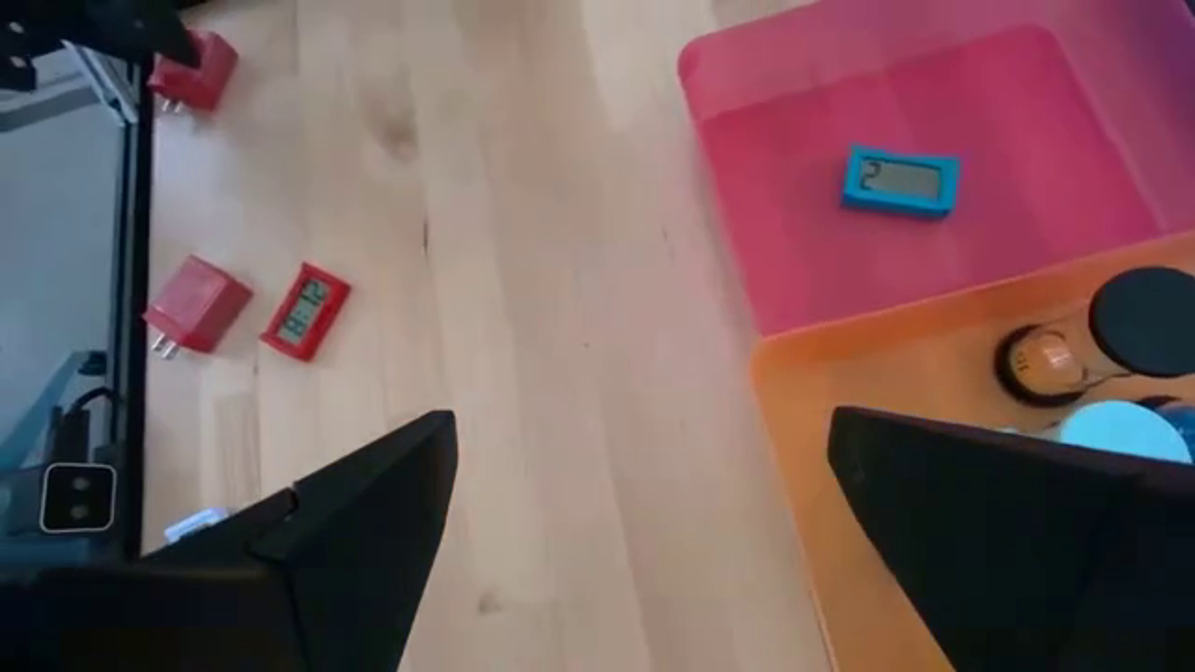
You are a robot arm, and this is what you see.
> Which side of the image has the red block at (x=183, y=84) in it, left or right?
left
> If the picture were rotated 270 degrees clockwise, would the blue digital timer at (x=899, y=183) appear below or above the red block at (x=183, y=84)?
above
